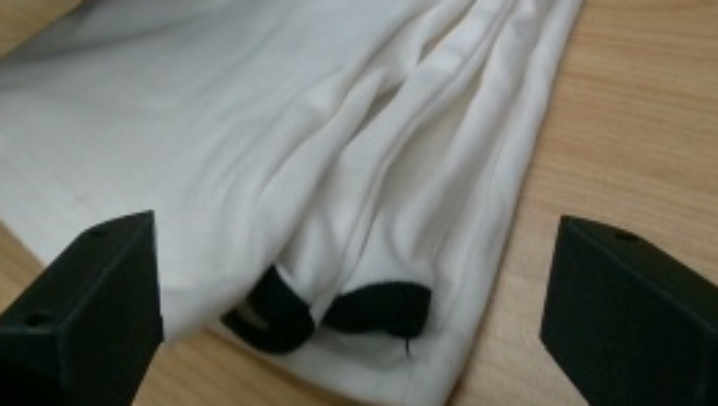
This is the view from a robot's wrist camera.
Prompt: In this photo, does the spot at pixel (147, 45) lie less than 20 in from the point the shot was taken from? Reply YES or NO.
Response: YES

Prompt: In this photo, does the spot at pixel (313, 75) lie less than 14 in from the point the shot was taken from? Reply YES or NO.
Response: YES

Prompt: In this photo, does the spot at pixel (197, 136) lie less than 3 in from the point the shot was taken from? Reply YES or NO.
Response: NO

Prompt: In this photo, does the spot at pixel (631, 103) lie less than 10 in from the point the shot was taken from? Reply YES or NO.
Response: YES

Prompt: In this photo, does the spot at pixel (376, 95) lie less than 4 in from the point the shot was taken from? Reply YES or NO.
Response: NO

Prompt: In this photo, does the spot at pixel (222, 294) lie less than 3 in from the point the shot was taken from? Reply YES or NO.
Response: NO

